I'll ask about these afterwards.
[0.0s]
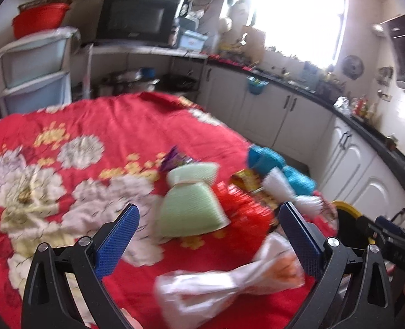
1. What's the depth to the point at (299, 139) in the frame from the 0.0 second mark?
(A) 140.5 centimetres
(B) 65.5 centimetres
A
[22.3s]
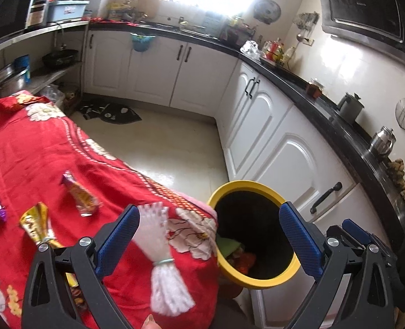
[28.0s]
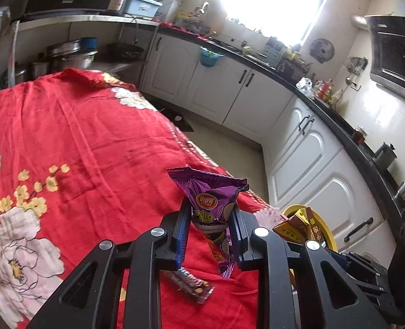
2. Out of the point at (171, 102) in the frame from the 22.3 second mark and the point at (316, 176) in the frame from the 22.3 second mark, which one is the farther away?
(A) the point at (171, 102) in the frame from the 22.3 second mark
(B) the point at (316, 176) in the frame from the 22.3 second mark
A
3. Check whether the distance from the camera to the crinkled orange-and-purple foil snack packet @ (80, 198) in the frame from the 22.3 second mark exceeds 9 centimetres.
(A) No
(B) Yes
B
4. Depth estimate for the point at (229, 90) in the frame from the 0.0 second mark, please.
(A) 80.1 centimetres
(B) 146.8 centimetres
B
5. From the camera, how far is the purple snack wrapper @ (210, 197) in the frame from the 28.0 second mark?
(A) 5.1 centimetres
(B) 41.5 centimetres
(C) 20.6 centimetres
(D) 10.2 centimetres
D
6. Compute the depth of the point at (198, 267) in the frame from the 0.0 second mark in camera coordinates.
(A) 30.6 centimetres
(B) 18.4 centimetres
B
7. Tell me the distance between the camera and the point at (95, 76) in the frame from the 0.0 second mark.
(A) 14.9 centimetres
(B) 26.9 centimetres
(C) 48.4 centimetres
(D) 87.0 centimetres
D
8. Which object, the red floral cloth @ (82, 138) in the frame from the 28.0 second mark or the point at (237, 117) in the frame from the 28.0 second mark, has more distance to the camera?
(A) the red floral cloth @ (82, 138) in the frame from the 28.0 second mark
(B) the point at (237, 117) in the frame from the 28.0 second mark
B
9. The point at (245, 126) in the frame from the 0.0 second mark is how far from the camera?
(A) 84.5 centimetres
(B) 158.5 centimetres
B
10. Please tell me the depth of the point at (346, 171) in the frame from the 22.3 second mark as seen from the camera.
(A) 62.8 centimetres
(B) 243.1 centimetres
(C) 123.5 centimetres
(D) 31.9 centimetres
D
